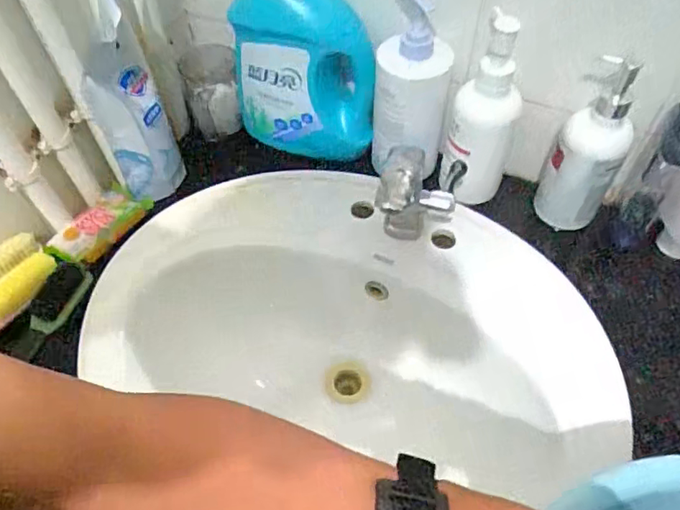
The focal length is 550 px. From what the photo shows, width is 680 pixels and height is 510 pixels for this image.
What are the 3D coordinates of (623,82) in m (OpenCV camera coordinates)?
(0.259, -0.158, 0.504)

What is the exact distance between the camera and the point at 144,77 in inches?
24.17

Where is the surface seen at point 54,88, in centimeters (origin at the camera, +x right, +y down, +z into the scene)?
(-31.7, -18.5, 59.8)

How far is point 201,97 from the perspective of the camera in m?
0.694

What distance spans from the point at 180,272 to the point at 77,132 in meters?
0.202

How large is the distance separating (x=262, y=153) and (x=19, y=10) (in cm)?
32.2

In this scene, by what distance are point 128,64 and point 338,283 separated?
1.132 feet

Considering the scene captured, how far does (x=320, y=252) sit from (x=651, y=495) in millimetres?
398

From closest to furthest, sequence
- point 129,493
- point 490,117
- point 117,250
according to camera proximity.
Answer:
point 129,493 → point 490,117 → point 117,250

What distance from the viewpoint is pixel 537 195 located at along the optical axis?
0.635 m

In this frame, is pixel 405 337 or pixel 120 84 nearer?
pixel 120 84

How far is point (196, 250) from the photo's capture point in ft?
2.111

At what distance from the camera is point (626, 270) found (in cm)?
63.6

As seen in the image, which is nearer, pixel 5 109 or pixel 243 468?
pixel 243 468

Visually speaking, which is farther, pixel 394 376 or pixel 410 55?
pixel 394 376

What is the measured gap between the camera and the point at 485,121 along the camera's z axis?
1.849 feet

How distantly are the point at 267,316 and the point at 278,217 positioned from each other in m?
0.120

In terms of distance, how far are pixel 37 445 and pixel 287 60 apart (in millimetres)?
487

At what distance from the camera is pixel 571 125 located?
56.1cm

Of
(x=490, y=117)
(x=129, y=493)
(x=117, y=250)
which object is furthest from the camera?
(x=117, y=250)

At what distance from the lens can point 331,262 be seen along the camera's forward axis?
2.112 ft

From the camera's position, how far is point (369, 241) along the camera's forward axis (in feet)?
2.100

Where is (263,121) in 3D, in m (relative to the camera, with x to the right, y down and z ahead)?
(-0.099, -0.172, 0.703)
